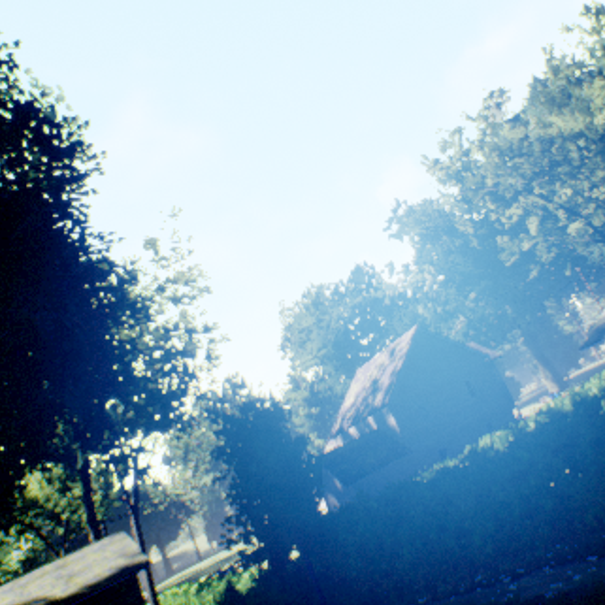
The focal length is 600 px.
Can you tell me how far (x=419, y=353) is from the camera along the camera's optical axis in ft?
154

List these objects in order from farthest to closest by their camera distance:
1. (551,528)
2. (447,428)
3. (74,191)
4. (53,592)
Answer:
1. (447,428)
2. (53,592)
3. (74,191)
4. (551,528)

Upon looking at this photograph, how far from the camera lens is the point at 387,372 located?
47.6m

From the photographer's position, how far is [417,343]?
47.1 metres

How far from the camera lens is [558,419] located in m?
33.3

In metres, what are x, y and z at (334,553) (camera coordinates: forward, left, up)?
(23.67, -1.39, -9.16)

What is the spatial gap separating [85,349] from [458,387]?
29760 millimetres

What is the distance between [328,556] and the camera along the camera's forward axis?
23382 millimetres

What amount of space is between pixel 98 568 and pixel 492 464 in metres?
25.3

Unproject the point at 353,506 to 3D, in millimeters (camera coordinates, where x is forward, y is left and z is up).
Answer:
(24079, -2138, -7648)

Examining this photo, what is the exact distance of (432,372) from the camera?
46.6m

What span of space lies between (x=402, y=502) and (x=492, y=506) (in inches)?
191

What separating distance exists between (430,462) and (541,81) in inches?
1957

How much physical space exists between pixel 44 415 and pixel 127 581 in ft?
29.5

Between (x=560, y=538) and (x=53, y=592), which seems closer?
(x=560, y=538)

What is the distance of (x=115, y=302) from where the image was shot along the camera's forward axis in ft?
103

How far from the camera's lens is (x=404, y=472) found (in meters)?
42.6

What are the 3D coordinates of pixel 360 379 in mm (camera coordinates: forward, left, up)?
(53780, -5479, -6560)

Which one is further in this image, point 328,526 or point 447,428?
point 447,428

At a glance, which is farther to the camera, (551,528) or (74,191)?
(74,191)

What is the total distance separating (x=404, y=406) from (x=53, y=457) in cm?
2295

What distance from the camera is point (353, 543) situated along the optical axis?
21213 mm

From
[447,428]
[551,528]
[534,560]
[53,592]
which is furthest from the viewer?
[447,428]
